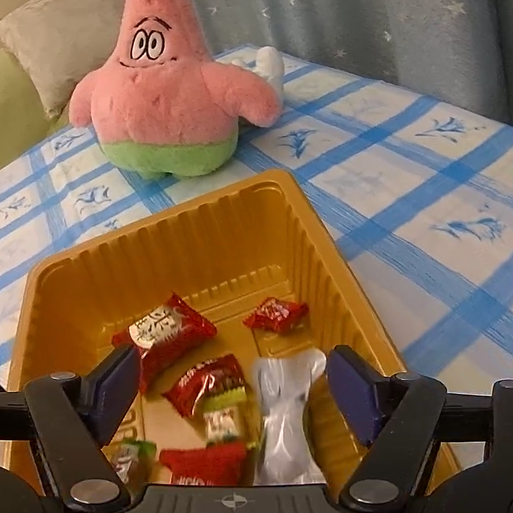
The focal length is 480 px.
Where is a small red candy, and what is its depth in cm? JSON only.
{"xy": [162, 335], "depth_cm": 31.4}
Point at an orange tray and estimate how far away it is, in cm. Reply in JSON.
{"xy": [240, 244], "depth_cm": 36.6}
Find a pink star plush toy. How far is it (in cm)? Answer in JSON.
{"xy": [162, 105], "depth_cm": 44.7}
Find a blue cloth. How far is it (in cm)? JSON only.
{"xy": [498, 252], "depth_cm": 31.0}
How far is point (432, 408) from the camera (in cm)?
8.0
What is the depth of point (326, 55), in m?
0.752
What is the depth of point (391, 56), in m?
0.723
